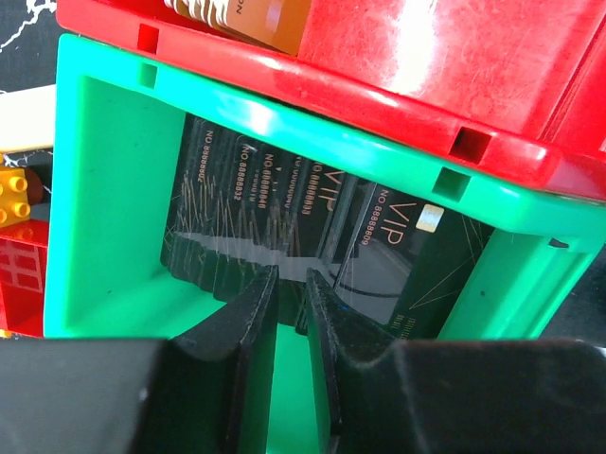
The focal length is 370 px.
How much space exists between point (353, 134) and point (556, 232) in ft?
0.189

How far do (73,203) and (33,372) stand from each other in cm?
11.4

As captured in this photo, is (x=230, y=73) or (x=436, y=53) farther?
(x=436, y=53)

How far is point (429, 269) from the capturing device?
159mm

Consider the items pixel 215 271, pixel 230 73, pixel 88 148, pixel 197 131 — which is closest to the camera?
pixel 230 73

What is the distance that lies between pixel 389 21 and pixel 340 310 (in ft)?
0.396

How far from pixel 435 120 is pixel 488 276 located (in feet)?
0.270

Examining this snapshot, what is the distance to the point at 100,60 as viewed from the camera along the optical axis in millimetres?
110

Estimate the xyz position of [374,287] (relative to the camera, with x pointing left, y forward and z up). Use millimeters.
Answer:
(-35, 166, -25)

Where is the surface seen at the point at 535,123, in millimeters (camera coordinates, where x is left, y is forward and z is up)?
(-91, 140, 41)

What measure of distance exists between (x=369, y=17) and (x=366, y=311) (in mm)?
126

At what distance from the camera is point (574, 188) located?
85 mm

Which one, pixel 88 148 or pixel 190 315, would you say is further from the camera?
pixel 190 315

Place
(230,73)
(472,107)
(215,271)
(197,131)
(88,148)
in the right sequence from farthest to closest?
(215,271) → (197,131) → (472,107) → (88,148) → (230,73)

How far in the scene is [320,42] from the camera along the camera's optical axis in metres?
0.157

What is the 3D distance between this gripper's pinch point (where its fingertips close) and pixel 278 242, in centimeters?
2.5

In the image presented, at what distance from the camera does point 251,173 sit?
0.165 meters

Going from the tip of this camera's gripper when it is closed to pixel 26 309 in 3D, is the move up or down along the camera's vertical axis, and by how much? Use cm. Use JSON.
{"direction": "down", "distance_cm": 3.1}

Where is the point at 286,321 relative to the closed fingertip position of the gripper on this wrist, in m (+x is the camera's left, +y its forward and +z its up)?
(0.003, 0.034, -0.027)

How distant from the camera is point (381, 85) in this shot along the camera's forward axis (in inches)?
6.13

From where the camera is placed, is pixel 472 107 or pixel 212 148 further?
pixel 212 148

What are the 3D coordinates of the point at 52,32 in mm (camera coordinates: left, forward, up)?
(138, 207, 112)

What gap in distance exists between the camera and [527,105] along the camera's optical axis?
140mm

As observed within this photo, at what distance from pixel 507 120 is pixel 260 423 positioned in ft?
0.452

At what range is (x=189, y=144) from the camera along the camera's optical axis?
0.169m

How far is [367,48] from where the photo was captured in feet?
0.504

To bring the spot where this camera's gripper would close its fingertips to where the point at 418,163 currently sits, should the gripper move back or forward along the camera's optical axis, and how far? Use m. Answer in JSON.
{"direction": "back", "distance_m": 0.060}
